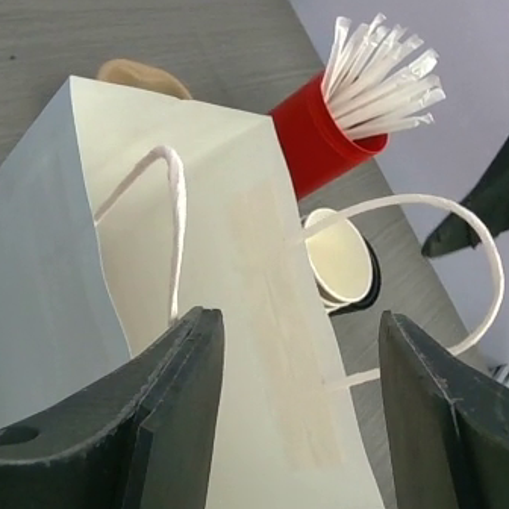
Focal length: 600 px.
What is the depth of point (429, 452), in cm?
8.8
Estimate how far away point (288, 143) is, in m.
0.63
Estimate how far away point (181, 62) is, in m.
0.69
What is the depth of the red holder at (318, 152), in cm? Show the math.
Actual size ≈ 9.6 cm
Opposite edges: (298, 91), (345, 171)
Size in the image = √((345 - 298)² + (171 - 91)²) = 93 px
Distance from the camera = focal length · actual size / size in the image = 600 · 9.6 / 93 = 61.9 cm
